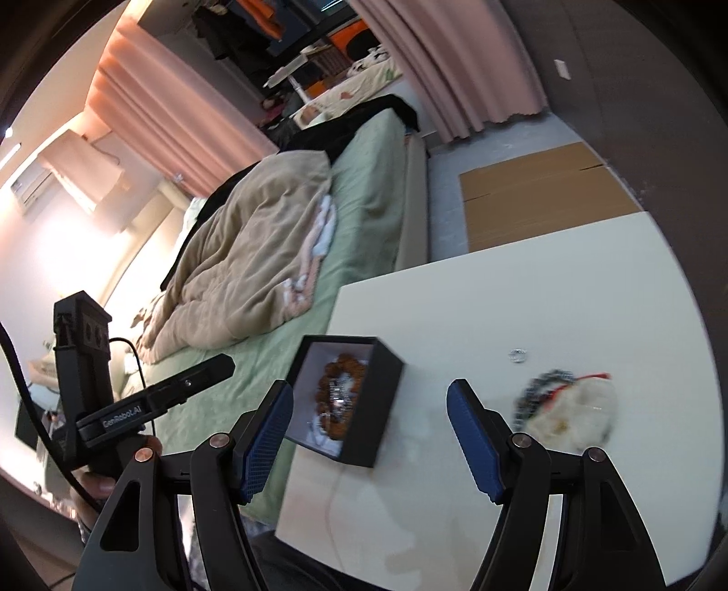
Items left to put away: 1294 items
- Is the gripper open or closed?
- The gripper is open.
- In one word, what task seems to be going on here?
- Tidying
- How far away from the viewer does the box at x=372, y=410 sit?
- From the lens, the box at x=372, y=410 is about 24.6 centimetres away.
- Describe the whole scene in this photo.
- A black gripper with blue pads is over a white table that holds a dark open-topped box with brown beads inside, a small ring-like item, a dark beaded strand and a pale pouch with a red cord. Beside the table is a bed with a green sheet and a rumpled beige blanket. Pink curtains hang in the background, and a flat piece of cardboard lies on the floor.
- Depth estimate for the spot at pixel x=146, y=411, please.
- In camera coordinates, the spot at pixel x=146, y=411 has a depth of 13.2 centimetres.
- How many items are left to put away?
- There are 1294 items left to put away.
